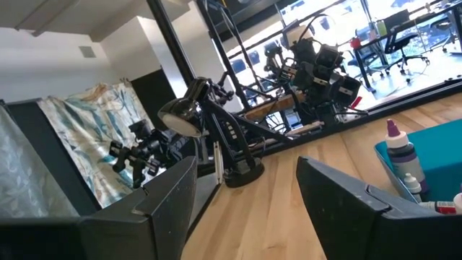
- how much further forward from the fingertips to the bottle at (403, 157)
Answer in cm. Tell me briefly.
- 20.6 cm or so.
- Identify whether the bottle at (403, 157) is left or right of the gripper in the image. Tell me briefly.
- Looks like right.
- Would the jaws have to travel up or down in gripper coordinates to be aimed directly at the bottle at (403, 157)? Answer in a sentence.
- Move the gripper down.
